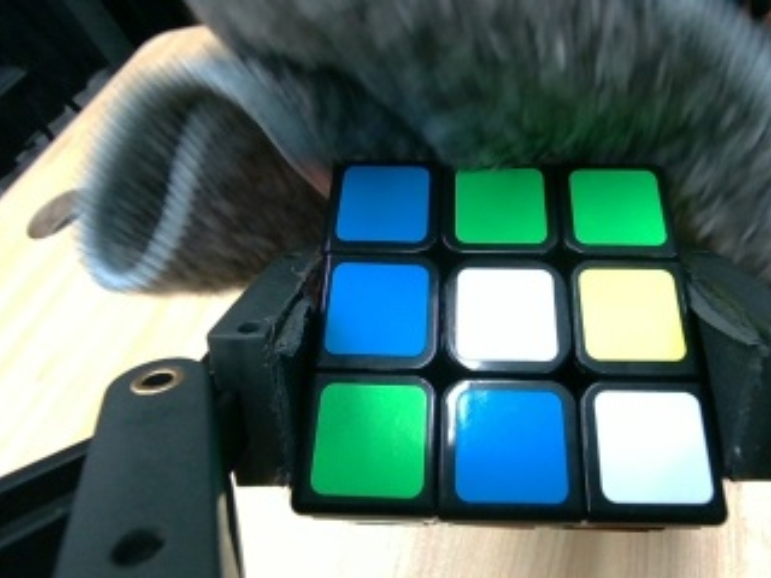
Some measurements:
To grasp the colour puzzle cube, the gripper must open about 61 millimeters.
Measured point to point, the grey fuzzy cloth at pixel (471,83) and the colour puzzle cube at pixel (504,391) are 55 millimeters apart.
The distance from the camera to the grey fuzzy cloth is 95 millimeters.
